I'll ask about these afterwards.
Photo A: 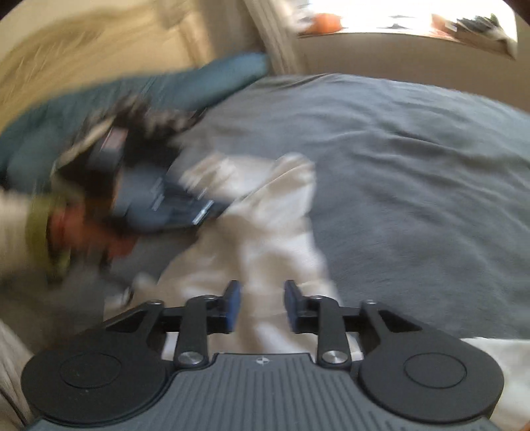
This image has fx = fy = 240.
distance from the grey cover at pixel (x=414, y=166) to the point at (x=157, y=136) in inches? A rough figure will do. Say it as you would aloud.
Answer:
twenty-five inches
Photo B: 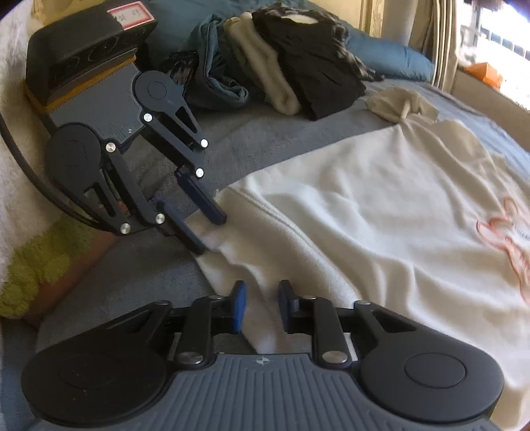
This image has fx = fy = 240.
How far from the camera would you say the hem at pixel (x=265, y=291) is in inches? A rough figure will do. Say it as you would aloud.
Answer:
six inches
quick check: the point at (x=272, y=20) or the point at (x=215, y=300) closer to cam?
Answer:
the point at (x=215, y=300)
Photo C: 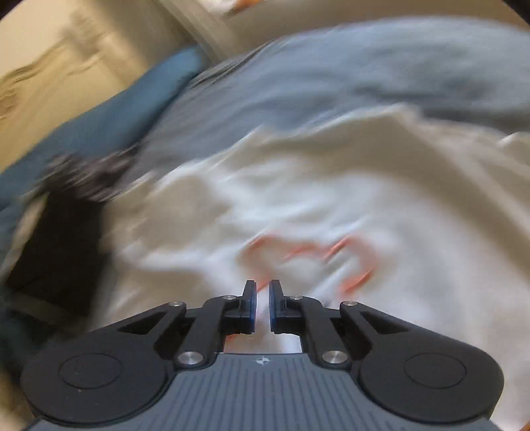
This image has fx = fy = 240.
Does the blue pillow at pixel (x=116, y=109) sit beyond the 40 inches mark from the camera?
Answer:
no
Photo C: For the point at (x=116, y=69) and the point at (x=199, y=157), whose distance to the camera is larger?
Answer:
the point at (x=116, y=69)
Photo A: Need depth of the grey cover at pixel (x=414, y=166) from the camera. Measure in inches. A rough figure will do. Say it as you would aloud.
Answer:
thirteen inches
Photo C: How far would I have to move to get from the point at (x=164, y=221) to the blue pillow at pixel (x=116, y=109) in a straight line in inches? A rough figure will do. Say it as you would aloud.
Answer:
twenty-five inches
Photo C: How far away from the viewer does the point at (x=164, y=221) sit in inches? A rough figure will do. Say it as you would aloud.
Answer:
nine inches
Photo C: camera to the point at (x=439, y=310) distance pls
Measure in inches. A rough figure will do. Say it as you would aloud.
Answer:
four inches
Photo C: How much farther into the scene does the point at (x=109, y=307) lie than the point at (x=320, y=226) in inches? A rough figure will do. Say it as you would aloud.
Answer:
four inches
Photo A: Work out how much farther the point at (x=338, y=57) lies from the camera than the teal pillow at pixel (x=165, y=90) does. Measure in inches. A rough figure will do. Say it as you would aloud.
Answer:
twenty inches
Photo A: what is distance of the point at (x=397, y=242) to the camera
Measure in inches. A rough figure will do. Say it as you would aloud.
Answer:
ten inches
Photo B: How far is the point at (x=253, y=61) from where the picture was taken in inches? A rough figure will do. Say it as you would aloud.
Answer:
fifteen inches
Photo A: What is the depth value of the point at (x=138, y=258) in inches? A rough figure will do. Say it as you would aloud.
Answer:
fourteen inches
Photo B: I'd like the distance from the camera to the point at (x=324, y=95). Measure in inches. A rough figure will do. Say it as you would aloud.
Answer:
fifteen inches
